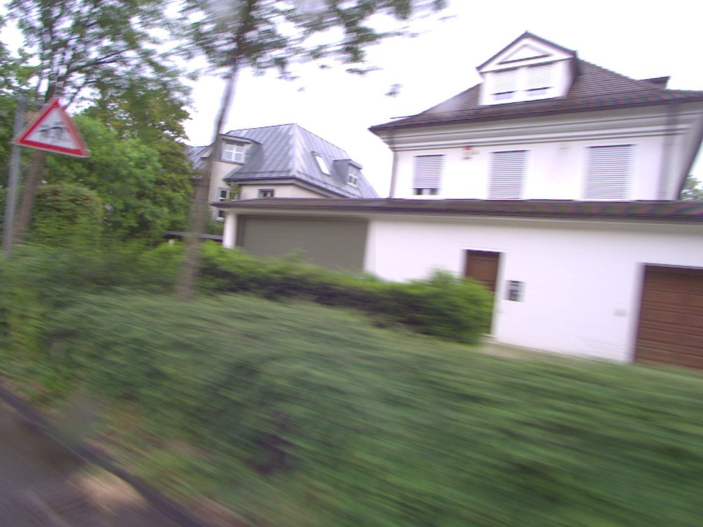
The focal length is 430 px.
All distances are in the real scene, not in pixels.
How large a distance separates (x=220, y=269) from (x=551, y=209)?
8384mm

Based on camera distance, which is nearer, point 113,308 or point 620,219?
point 113,308

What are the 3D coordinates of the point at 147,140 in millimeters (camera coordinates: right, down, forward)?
(-3740, -2169, 7840)

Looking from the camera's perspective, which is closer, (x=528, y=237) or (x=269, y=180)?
(x=528, y=237)

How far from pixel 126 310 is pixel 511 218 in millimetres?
9595

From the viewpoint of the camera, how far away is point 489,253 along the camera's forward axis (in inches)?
469

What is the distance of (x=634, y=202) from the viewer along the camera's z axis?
1145 centimetres

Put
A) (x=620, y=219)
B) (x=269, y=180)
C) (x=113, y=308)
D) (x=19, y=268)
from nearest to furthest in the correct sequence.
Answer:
1. (x=113, y=308)
2. (x=19, y=268)
3. (x=620, y=219)
4. (x=269, y=180)

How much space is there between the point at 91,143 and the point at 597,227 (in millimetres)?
18004

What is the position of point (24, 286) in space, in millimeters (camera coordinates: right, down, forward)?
(-3686, 248, 4732)

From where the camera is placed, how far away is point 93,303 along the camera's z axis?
4.39m

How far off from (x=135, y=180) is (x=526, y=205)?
1580 cm

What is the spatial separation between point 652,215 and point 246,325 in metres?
9.55

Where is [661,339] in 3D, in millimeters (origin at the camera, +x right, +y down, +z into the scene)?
(6970, 1645, 10030)

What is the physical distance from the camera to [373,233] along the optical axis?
13.8m

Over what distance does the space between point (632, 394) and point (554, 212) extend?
5.15 m

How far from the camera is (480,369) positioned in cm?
724

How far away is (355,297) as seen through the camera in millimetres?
6773

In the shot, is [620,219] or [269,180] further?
[269,180]

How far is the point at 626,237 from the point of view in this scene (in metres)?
10.2

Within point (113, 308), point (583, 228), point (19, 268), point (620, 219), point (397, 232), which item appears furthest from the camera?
point (397, 232)

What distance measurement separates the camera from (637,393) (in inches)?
276

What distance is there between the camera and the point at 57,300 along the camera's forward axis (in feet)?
14.8
